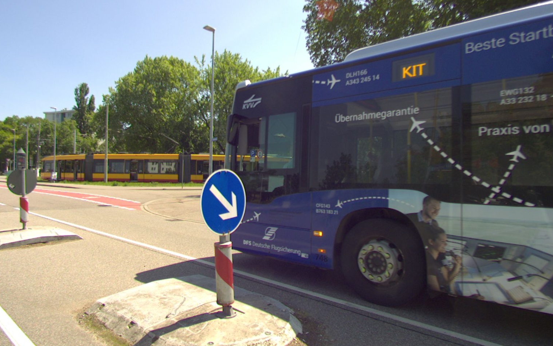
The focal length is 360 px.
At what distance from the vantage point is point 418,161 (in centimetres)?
395

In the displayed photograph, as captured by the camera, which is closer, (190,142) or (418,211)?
(418,211)

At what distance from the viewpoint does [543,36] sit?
3354mm

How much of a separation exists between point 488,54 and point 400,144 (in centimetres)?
114

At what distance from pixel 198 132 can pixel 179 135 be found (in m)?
3.91

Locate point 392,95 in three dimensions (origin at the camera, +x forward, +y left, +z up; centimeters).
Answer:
(419, -130, 85)

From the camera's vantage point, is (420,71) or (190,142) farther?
(190,142)

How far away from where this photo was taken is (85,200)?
1799 cm

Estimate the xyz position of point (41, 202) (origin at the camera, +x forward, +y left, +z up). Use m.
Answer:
(16.45, 11.23, -1.38)

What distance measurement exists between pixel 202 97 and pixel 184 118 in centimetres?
564

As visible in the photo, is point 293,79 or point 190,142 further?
point 190,142

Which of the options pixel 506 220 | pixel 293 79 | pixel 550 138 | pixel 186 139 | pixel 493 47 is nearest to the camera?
pixel 550 138

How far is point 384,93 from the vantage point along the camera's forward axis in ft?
13.8

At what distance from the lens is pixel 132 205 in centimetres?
1657

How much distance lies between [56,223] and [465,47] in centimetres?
1047

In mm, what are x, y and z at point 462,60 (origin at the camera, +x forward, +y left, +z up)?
(3737, -1831, 1090)

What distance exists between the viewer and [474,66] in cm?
367

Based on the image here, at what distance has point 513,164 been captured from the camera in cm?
340

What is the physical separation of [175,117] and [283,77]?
49116 mm

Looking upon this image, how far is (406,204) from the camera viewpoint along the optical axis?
3.98m

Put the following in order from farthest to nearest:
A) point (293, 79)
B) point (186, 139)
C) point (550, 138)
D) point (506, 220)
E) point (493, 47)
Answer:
point (186, 139) → point (293, 79) → point (506, 220) → point (493, 47) → point (550, 138)

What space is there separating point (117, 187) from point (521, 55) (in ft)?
109

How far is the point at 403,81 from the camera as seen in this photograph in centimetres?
405
